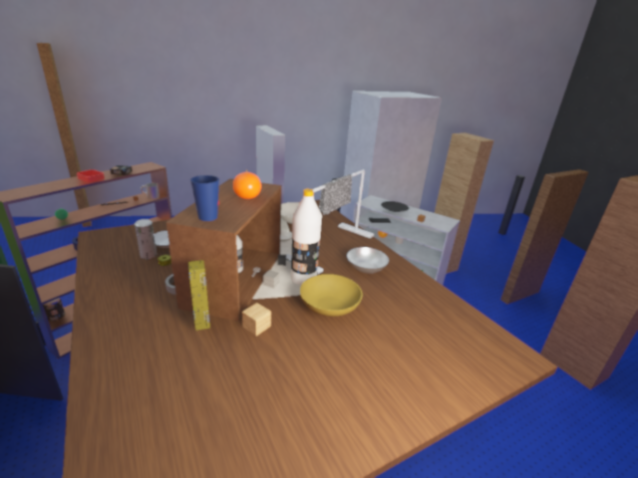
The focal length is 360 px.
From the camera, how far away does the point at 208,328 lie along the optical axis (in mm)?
984

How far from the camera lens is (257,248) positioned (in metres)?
1.353

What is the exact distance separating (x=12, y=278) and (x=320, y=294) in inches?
49.88

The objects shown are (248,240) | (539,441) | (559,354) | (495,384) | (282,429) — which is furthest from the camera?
(559,354)

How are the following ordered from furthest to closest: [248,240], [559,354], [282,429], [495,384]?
[559,354], [248,240], [495,384], [282,429]

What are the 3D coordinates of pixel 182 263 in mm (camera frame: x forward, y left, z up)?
(966, 361, -65)

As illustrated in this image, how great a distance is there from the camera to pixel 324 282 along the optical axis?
1164mm

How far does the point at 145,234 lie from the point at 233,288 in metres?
0.464

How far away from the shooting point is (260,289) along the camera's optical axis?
1.155 metres

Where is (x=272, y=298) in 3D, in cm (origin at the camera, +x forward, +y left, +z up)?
(112.1, 14.3, -18.3)

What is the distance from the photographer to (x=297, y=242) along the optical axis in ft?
3.699

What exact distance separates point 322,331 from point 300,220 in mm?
328

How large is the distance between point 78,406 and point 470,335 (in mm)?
966

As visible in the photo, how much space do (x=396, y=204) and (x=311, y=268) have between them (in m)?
1.571

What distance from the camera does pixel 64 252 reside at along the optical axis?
1.937 meters

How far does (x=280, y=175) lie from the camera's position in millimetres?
2496

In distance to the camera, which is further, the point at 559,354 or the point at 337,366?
the point at 559,354

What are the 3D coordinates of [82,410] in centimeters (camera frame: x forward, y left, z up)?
(74.3, 48.3, -35.1)

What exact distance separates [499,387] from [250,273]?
783mm

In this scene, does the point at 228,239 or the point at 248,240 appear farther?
the point at 248,240

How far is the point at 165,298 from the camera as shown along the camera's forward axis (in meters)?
1.087

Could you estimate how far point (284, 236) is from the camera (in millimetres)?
1486

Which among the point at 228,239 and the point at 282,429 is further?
the point at 228,239
